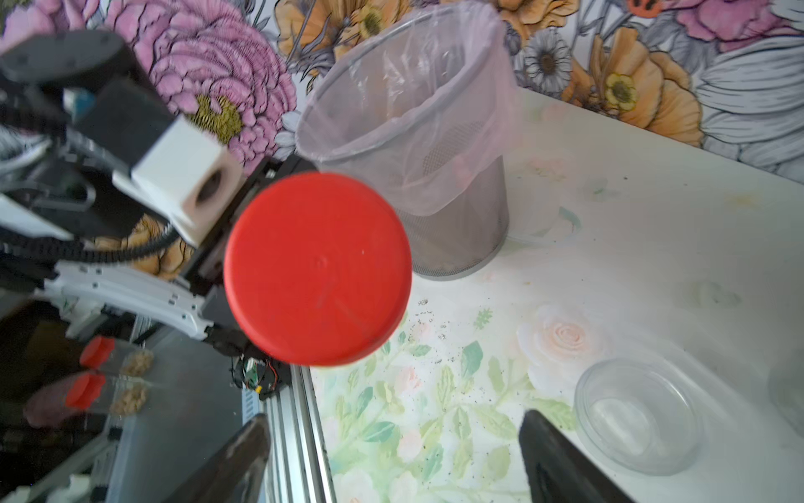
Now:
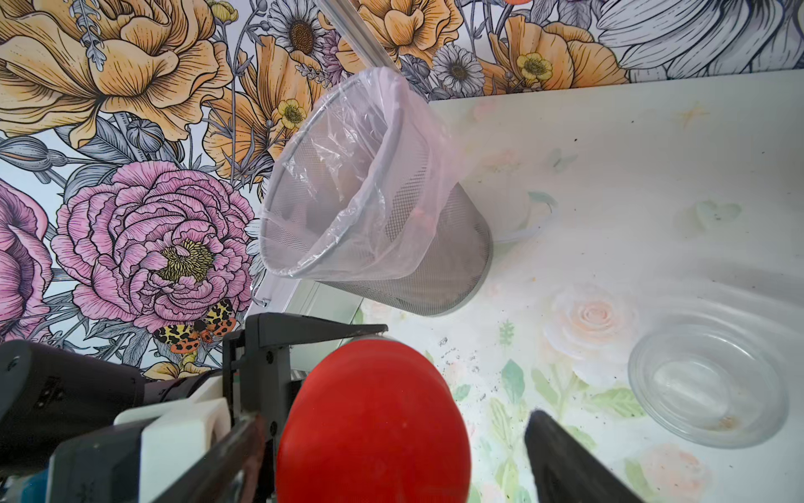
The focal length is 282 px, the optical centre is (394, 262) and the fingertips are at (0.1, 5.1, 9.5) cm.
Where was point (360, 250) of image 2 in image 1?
[394, 167]
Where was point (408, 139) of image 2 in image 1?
[482, 84]
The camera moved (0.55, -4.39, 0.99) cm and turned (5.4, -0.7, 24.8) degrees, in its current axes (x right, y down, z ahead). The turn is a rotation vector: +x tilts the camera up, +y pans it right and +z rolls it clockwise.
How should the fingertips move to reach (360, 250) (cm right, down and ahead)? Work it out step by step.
Same point in image 1: (394, 167)
Lens distortion: small, but non-square pixels can throw off triangulation
Depth ~ 27.7 cm
Right of the camera = (x - centre x) * depth / focal length = (360 - 394) * 27.7 / 282 = -3.3 cm
Down from the camera = (y - centre y) * depth / focal length = (250 - 262) * 27.7 / 282 = -1.2 cm
Offset = (right, down, depth) - fingertips = (-3.3, -1.2, 27.7) - (0.1, 5.1, 9.5) = (-3.4, -6.3, 18.2) cm
If I closed now, would that point be between the fingertips? no
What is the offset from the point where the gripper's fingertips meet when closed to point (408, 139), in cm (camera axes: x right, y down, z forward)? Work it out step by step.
Same point in image 1: (482, 84)
Lens distortion: small
Without the rotation = (482, 84) rotated by (-5.4, 0.7, -24.8) degrees = (408, 99)
Disparity in y = 99 - 139 = -40 px
Pixels from centre = 99 - 262 = -163 px
Depth = (focal length * move down - pixels from centre * move ahead) / disparity = (282 * (-4.39) - (-163) * 0.99) / (-40) = (-1237.98 - (-161.37)) / (-40) = -1076.61 / (-40) = 26.9 cm
Right of the camera ~ 1.3 cm
Down from the camera ~ -11.0 cm
Offset = (right, down, depth) - fingertips = (1.3, -11.0, 26.9) - (0.1, 5.1, 9.5) = (1.2, -16.1, 17.4) cm
If I closed now, would that point be between the fingertips? no
